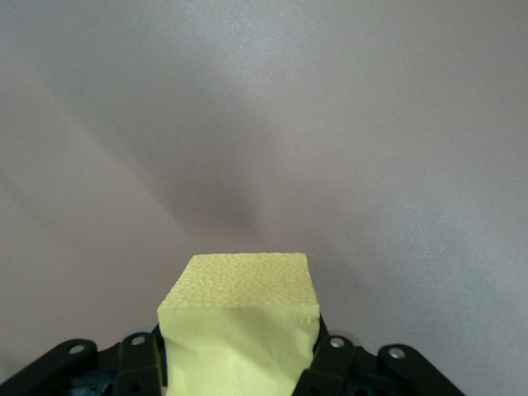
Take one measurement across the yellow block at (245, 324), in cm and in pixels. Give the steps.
True span: about 5.9 cm
Endpoints: (159, 324), (318, 324)
Span in the image = 318 - 159 = 159 px
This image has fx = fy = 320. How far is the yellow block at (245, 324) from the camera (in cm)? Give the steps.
Distance from the camera = focal length * true span / span in the image = 320 * 5.9 / 159 = 11.9 cm
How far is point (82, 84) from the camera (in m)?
0.265
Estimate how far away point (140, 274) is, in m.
0.302
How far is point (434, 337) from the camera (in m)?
0.276
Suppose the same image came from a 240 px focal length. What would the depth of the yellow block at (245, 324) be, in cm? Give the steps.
Distance from the camera = focal length * true span / span in the image = 240 * 5.9 / 159 = 8.9 cm
